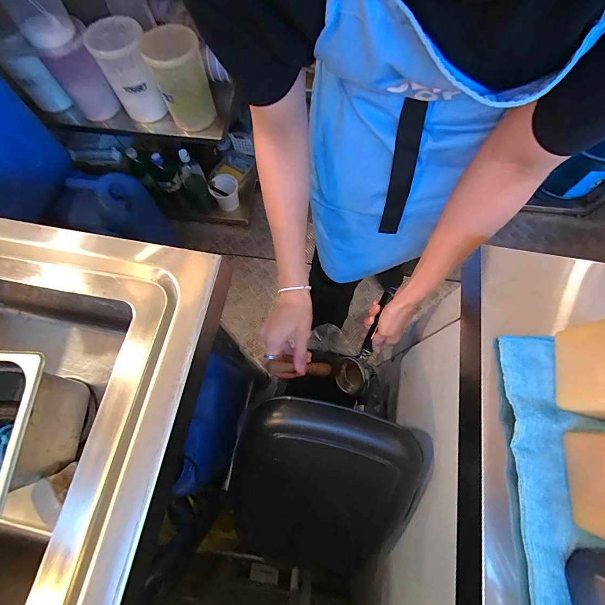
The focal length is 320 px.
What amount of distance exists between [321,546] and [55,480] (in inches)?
23.84

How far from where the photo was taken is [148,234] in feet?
3.13

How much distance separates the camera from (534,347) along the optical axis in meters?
0.31

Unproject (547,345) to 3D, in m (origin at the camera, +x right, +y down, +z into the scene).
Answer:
(0.243, 0.042, 0.314)

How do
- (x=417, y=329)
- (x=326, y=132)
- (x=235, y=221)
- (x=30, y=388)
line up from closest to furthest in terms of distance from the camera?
(x=30, y=388)
(x=326, y=132)
(x=417, y=329)
(x=235, y=221)

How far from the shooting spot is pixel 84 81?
0.81 m

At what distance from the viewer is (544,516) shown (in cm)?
26.0

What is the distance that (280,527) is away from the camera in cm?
82.5

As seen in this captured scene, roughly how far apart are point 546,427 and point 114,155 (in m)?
1.32

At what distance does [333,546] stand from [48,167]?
115.9cm

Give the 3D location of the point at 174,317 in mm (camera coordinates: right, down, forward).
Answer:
(-132, 15, 327)

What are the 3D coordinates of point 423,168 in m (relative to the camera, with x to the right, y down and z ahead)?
(0.181, -0.200, 0.472)

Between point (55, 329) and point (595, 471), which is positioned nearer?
point (595, 471)

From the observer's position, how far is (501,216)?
0.39 m

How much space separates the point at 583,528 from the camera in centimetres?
26.0

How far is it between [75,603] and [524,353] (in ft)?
1.43

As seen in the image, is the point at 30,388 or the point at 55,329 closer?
the point at 30,388

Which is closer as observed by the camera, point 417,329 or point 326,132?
point 326,132

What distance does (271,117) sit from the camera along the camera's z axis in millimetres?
392

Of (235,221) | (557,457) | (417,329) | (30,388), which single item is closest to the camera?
(557,457)

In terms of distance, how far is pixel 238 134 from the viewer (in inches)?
50.49

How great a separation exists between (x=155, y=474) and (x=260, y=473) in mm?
695

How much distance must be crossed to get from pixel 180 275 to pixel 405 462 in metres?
0.33
